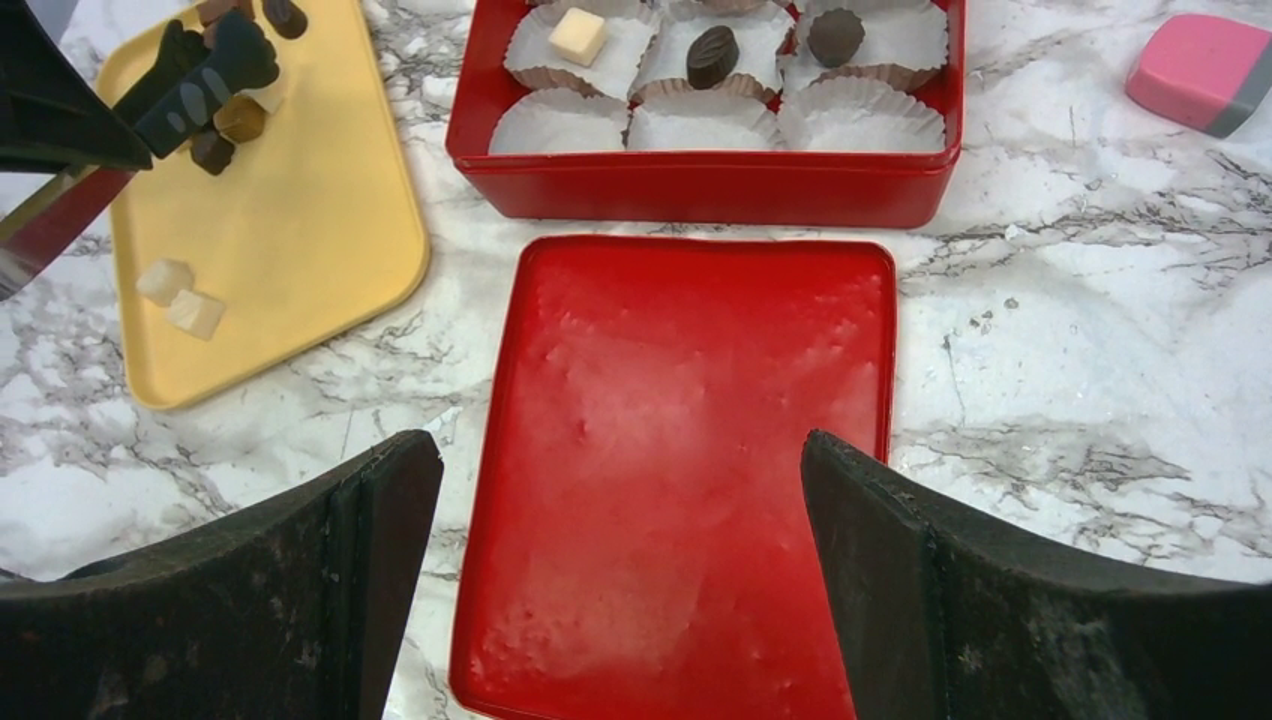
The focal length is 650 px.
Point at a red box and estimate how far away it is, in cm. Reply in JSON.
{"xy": [756, 188], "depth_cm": 31.1}
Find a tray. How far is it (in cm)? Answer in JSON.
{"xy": [297, 236], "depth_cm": 42.2}
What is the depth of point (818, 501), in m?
0.134
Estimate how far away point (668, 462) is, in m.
0.328
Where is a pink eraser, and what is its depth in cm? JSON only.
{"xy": [1199, 81], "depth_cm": 29.4}
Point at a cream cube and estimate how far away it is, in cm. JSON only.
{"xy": [197, 311], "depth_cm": 40.8}
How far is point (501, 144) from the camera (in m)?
0.382
